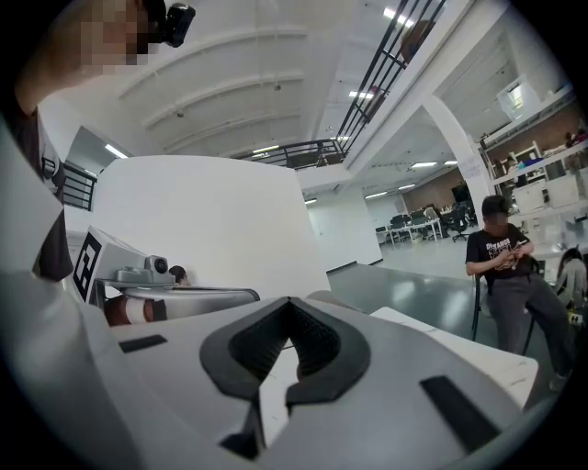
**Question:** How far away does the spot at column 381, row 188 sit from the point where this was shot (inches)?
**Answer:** 207.0in.

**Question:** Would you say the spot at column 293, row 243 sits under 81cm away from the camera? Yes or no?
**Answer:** No.

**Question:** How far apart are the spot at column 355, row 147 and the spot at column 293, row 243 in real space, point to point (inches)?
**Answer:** 101.8in.

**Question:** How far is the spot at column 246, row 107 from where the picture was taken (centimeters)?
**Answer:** 378.1cm.

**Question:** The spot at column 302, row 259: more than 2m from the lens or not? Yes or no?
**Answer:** No.

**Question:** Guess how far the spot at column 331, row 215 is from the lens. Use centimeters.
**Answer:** 434.5cm.

